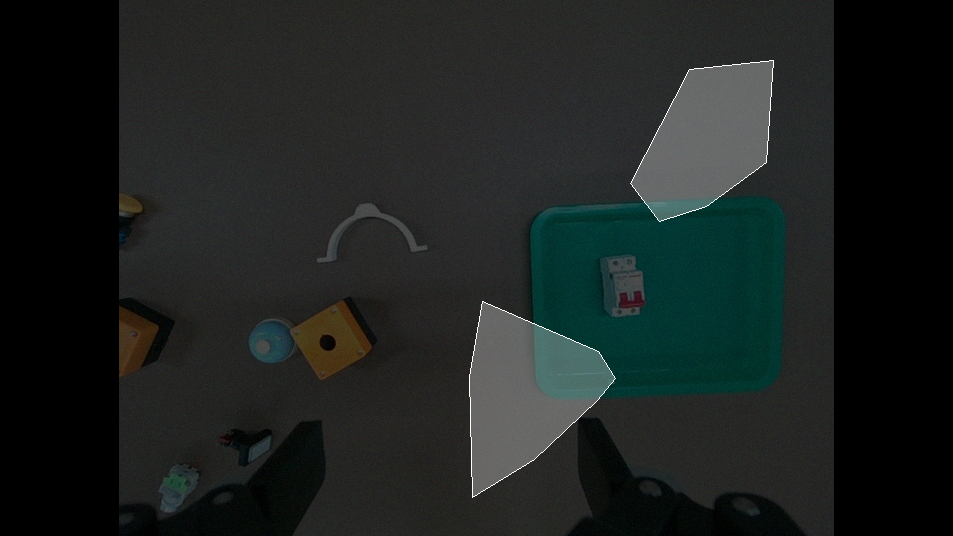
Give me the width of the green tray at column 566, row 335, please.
334 mm.
